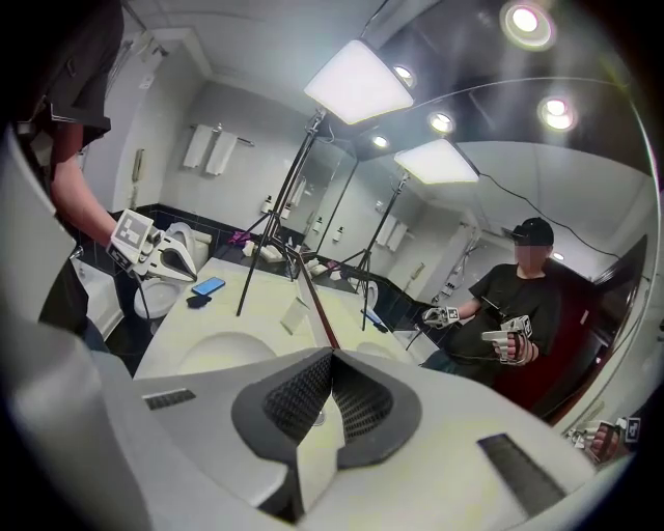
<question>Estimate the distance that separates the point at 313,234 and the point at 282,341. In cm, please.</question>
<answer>~125.5 centimetres</answer>
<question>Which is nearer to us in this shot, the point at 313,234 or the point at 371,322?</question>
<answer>the point at 371,322</answer>
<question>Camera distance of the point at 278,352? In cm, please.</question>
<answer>~53.2 centimetres</answer>
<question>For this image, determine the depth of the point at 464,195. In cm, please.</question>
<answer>~126.0 centimetres</answer>
